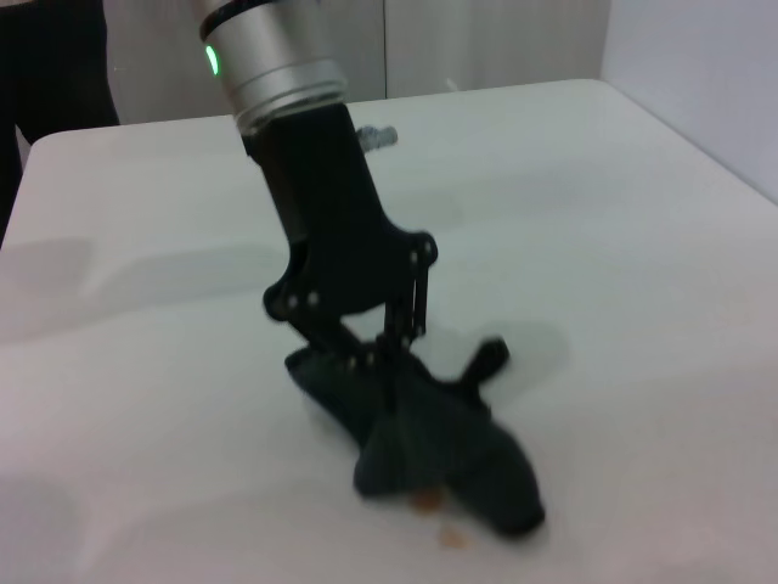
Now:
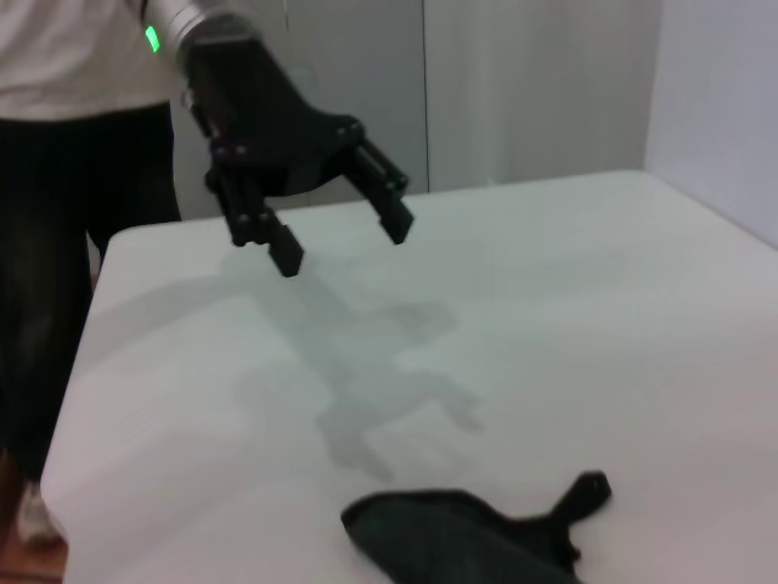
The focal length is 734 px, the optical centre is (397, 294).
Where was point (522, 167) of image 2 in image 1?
[482, 70]
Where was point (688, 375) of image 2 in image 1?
[626, 300]
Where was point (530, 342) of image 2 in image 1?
[471, 265]
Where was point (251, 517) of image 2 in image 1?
[175, 449]
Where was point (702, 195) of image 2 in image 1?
[656, 108]
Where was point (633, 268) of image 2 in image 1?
[581, 186]
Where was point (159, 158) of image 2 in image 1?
[93, 54]
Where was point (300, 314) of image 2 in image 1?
[236, 233]
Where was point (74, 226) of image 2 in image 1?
[5, 128]
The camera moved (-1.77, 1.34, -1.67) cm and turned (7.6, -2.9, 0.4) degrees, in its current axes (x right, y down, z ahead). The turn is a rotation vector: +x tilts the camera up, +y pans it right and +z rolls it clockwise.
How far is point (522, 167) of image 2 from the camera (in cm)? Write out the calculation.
Same point in image 1: (482, 70)
Lens distortion: small
With the camera's turn undone = (482, 70) rotated by (-7.6, 2.9, -0.4) degrees = (516, 171)
Parallax in x = 516 - 522 = -6 px, too small to triangulate
Estimated depth: about 151.5 cm
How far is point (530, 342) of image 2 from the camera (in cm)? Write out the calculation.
Same point in image 1: (471, 265)
Lens distortion: small
With the camera's turn undone = (471, 265) rotated by (-7.6, 2.9, -0.4) degrees = (509, 362)
Parallax in x = 509 - 530 = -21 px
Pixels from centre = 509 - 397 = 112 px
Depth = (focal length * move right - pixels from centre * move ahead) / parallax = (734 * (-1.77) - 112 * (-1.67)) / (-21) = (-1299.18 - (-187.04)) / (-21) = -1112.14 / (-21) = 53.0 cm
